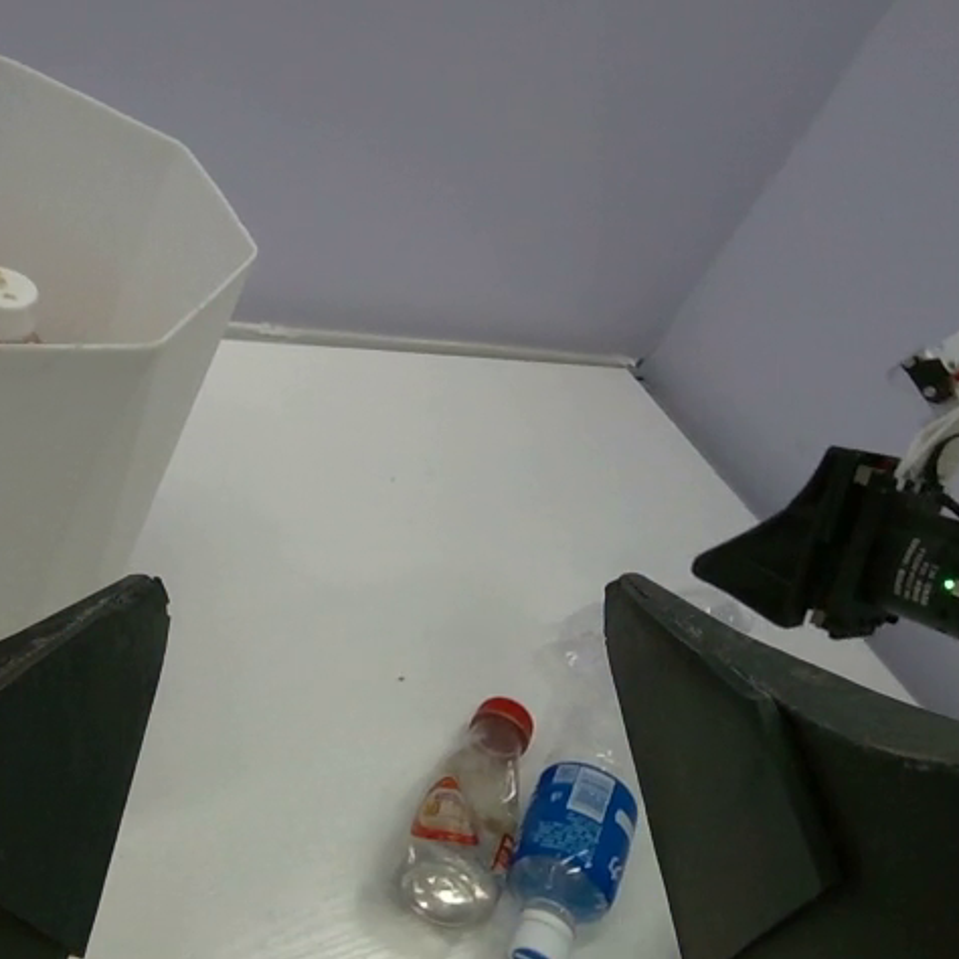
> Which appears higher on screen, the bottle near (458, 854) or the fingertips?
the fingertips
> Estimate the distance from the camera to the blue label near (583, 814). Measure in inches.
17.8
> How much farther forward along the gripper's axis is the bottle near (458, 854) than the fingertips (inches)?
1.4
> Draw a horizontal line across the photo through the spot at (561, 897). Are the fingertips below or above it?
above
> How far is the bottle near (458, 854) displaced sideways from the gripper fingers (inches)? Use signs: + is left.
-1.1
